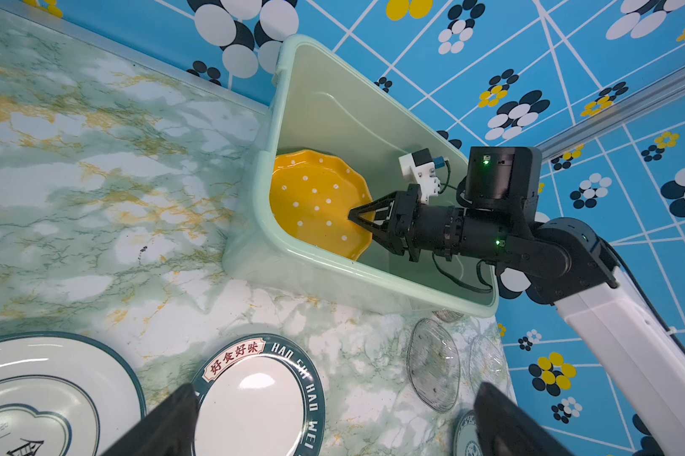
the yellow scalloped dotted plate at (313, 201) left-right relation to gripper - Left
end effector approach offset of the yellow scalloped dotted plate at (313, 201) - 34.0 cm
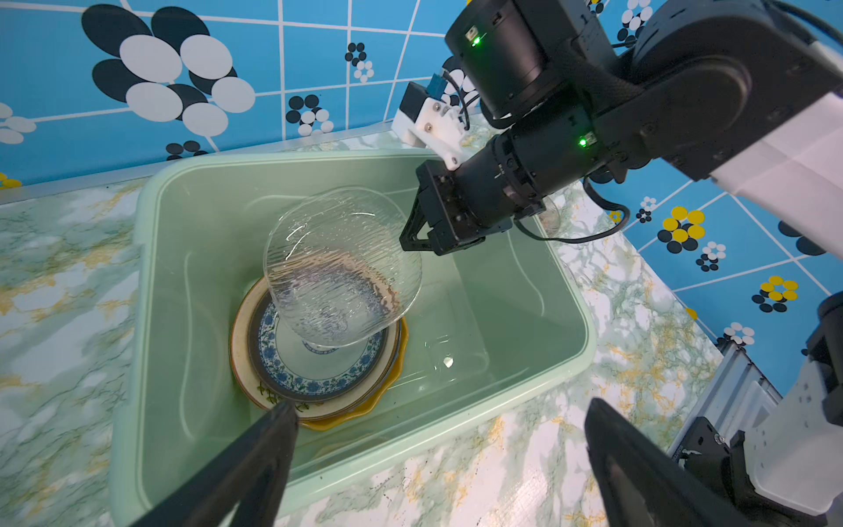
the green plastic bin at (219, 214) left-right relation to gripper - Left
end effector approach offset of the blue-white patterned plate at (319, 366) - 18.8 cm
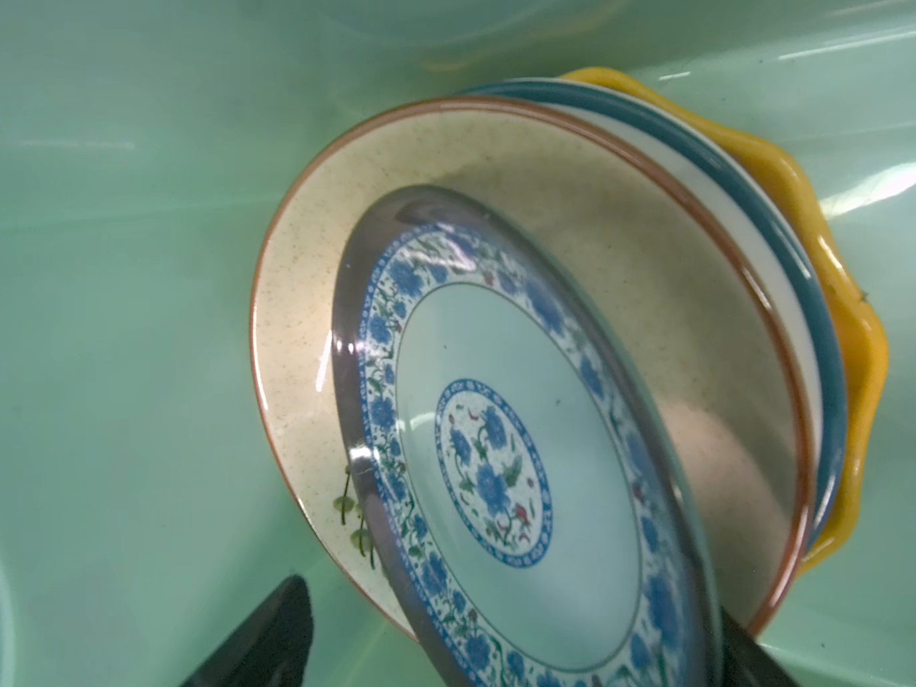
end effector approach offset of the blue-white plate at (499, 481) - 4.8 cm
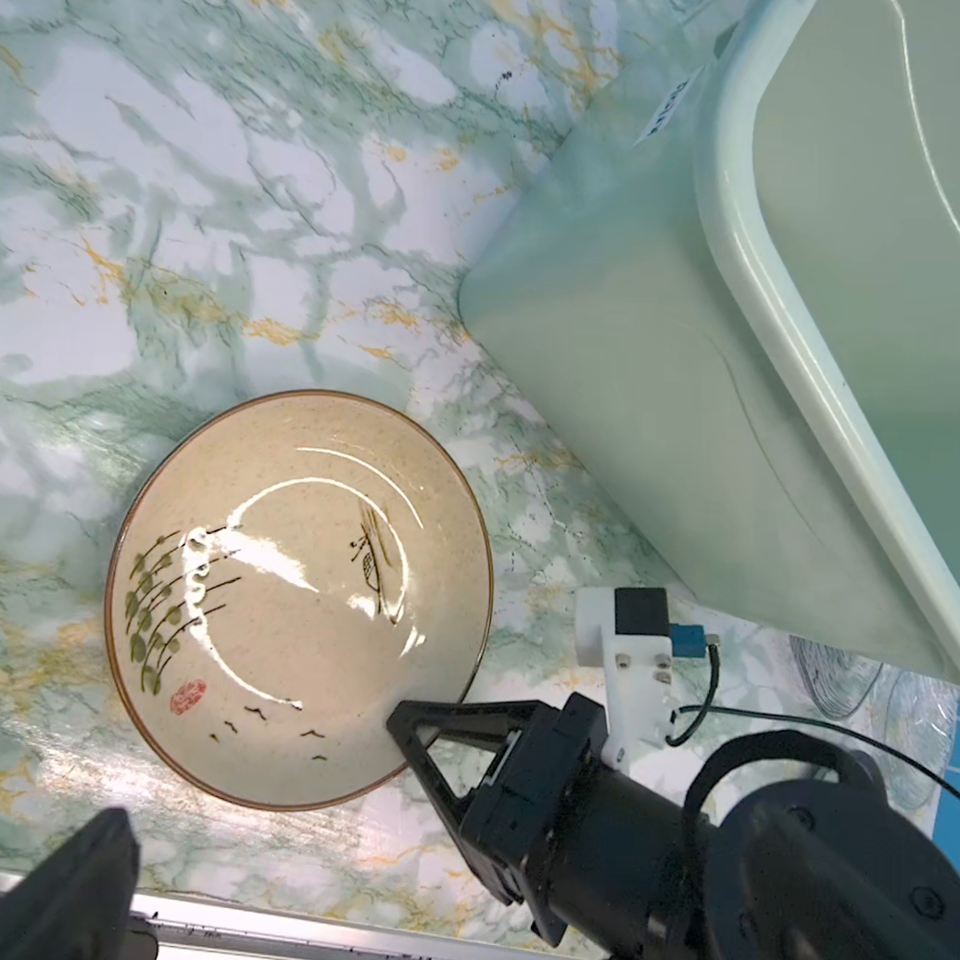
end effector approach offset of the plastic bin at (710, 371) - 17.7 cm
